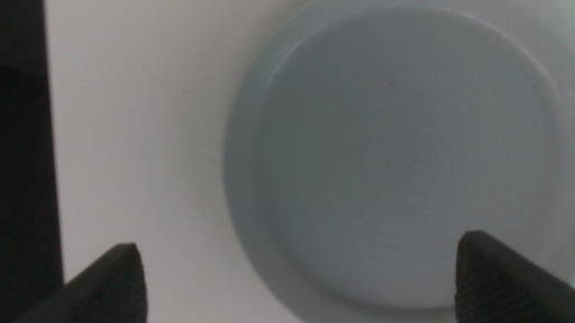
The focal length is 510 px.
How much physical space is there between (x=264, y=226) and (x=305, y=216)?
0.022 metres

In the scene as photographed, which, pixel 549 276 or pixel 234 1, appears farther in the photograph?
pixel 234 1

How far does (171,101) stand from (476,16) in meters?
0.162

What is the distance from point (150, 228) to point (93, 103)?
7.4 centimetres

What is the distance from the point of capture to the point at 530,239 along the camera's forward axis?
0.257 m

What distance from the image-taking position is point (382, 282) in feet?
0.860

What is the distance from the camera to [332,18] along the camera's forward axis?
0.261 metres

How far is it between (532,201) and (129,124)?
21.0 centimetres

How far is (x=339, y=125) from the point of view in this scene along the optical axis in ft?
0.864

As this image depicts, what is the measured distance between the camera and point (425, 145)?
0.260 metres

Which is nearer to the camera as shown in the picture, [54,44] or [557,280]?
[557,280]

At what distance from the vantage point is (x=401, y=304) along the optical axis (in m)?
0.261

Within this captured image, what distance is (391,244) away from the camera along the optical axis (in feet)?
0.859

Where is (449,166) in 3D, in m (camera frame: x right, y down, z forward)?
(0.082, 0.003, 0.259)

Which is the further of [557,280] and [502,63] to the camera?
[502,63]

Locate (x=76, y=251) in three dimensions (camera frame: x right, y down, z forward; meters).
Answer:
(-0.112, 0.048, 0.275)

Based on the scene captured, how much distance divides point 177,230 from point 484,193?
0.517ft

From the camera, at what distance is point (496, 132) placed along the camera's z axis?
258 mm

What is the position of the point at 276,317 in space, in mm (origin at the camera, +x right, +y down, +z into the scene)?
(-6, 80, 266)

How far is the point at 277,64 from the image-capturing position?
0.264m

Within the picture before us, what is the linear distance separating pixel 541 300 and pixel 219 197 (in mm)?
198
